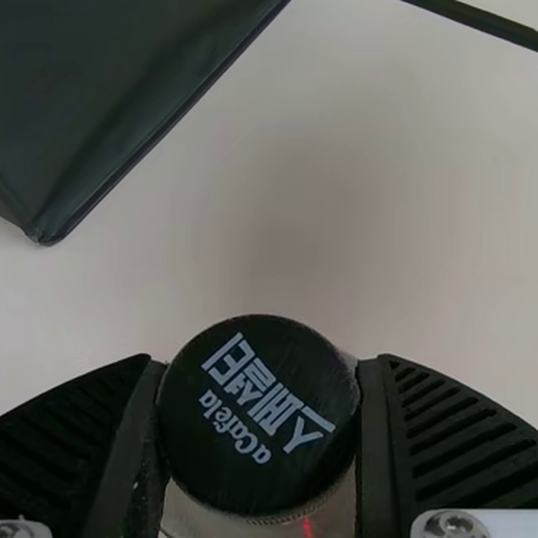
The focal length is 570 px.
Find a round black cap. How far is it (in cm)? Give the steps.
Position in the image: (261, 393)
Endpoints: (258, 316), (258, 515)
Span in the image = 515 - 316 = 199 px
Real span ≈ 3.9 cm
Depth = focal length · real span / span in the image = 570 · 3.9 / 199 = 11.2 cm
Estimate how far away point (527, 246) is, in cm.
29.9
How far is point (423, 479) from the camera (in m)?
0.087
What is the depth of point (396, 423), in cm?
10.1
